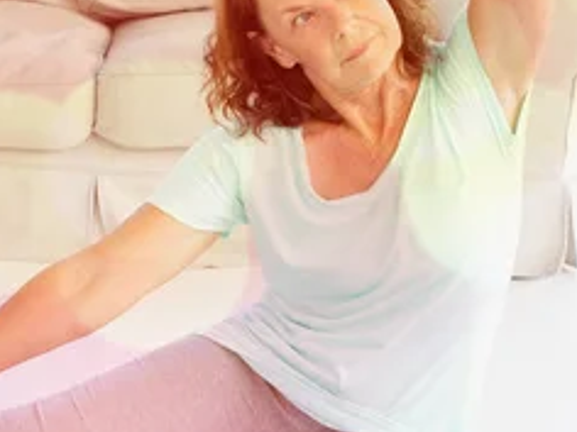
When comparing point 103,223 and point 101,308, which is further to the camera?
point 103,223

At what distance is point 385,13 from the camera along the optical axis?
1.89 metres

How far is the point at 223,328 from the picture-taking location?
211cm

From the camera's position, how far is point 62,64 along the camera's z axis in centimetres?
330

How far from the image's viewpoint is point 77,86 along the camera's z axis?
10.8ft

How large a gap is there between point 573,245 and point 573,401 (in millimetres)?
738

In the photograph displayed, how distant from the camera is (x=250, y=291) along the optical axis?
129 inches

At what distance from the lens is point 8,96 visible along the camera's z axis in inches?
128

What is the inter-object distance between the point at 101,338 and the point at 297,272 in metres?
1.06

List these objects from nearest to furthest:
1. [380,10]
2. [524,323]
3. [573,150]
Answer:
[380,10]
[524,323]
[573,150]

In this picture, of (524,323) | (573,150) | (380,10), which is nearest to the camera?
(380,10)

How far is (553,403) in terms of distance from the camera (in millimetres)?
2803

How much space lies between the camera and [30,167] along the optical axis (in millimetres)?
3333

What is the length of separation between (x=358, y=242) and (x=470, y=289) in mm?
133

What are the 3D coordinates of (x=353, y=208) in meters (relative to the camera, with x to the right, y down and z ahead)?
(0.07, -0.01, 1.93)

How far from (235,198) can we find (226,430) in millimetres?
274

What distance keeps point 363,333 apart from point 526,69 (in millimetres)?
342

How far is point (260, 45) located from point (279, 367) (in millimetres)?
375

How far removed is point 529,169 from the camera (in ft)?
11.2

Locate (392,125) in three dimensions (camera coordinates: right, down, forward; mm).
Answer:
(115, -101, 1959)

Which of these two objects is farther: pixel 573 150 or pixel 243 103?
pixel 573 150

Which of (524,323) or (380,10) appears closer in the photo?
(380,10)

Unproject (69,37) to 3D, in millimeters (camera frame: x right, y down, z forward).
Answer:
(-443, -363, 3505)
